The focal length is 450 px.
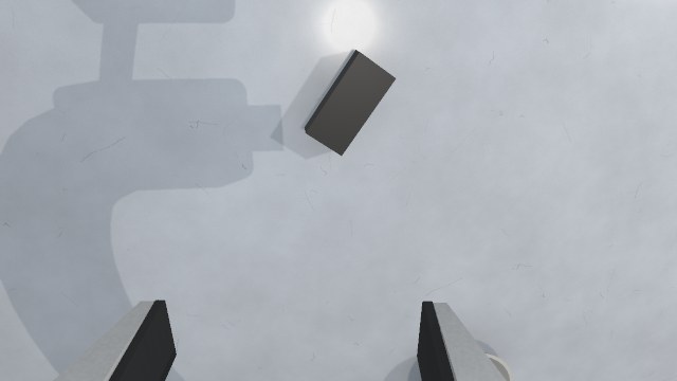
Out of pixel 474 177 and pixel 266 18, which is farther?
pixel 474 177

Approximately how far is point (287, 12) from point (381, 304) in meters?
0.232

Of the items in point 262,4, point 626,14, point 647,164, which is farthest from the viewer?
point 647,164

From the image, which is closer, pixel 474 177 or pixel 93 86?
pixel 93 86

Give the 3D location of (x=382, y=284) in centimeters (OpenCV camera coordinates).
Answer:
(3.5, 7.5, 35.8)

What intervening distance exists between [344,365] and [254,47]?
0.884 ft

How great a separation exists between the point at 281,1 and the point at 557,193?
0.248 meters

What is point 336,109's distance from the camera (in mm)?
284

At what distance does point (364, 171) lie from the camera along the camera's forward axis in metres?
0.320

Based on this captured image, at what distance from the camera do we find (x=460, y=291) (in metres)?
0.370

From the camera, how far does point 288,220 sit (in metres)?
0.328

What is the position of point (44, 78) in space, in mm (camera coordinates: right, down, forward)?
(-180, -68, 273)

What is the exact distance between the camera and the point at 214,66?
282 mm

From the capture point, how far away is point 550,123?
0.324 metres

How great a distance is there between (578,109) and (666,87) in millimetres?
68

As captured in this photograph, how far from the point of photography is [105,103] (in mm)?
282

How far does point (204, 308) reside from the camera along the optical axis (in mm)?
347

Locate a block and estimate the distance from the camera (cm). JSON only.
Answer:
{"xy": [349, 103], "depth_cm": 28.4}
